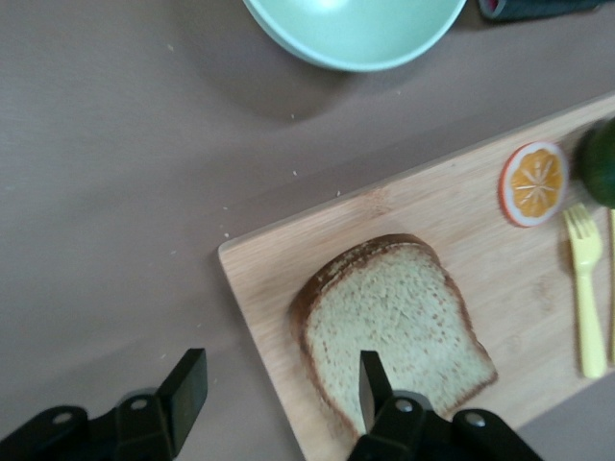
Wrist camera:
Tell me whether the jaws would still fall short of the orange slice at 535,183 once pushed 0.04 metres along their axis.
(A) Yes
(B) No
(A)
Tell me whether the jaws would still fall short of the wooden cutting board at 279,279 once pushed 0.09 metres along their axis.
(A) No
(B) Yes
(A)
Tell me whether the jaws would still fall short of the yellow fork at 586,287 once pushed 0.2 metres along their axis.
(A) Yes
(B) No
(B)
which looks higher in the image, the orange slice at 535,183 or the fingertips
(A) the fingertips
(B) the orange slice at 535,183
(B)
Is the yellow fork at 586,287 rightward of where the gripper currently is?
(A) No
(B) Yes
(B)
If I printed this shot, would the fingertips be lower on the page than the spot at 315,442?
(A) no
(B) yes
(A)
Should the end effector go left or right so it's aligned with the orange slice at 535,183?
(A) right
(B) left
(A)
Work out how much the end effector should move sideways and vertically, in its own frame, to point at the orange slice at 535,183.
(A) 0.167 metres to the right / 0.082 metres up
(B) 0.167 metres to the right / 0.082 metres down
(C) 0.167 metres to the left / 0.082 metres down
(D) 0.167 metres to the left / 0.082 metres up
(A)
